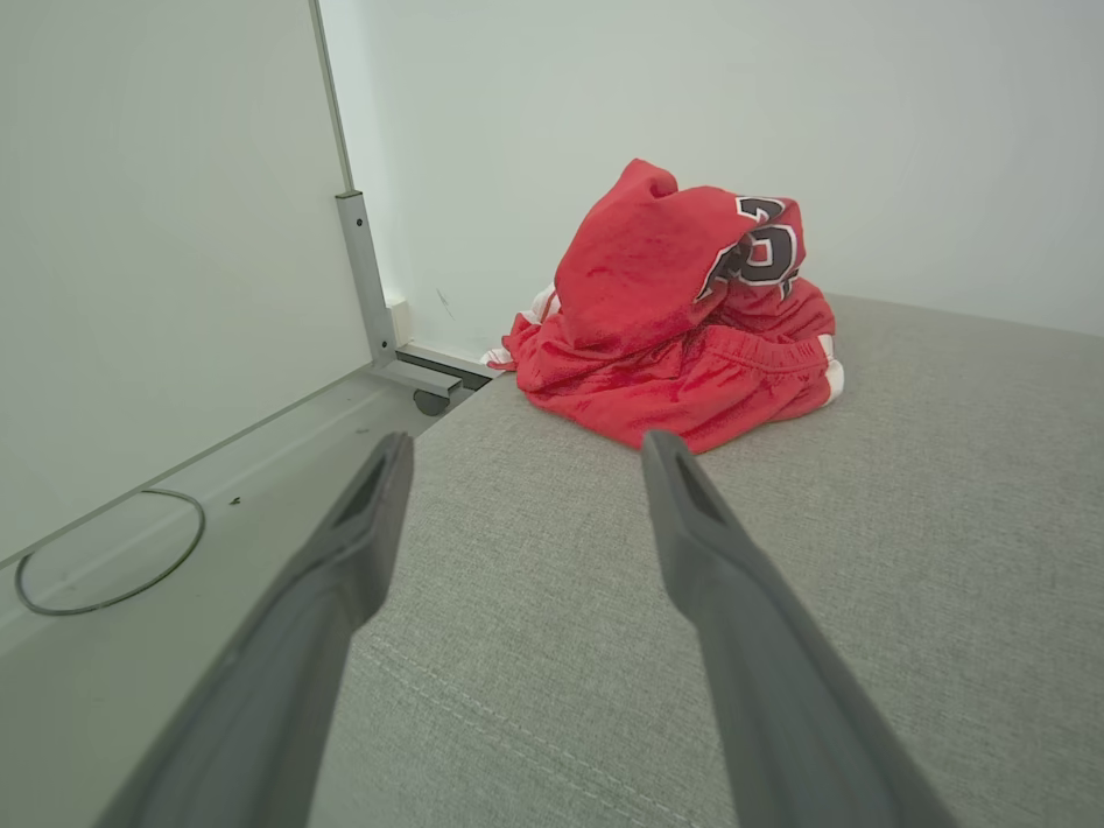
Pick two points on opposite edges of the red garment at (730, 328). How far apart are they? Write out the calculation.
Real size ~ 17.1 cm
Edges: (555, 282), (832, 355)
Apparent size = sqrt((832 - 555)**2 + (355 - 282)**2) = 286 px
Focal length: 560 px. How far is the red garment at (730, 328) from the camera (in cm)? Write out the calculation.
Distance from the camera = focal length * real size / apparent size = 560 * 17.1 / 286 = 33.5 cm
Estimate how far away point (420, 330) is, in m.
1.064
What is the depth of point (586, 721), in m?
0.214
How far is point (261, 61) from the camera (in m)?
0.725
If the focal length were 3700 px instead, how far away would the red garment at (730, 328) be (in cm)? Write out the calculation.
Distance from the camera = focal length * real size / apparent size = 3700 * 17.1 / 286 = 221.2 cm
